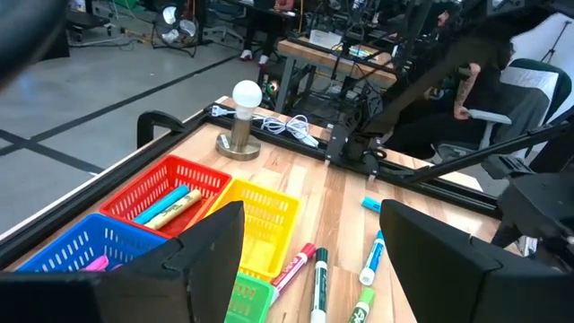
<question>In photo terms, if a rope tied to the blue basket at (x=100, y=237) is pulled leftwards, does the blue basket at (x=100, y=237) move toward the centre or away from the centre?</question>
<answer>away from the centre</answer>
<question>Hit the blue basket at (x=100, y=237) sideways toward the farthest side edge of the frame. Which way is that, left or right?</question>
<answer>right</answer>
